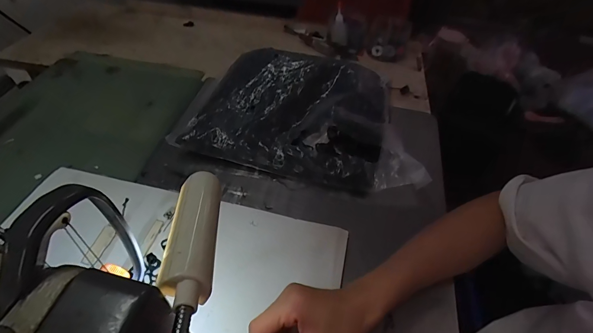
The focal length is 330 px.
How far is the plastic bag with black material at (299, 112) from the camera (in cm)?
51.3
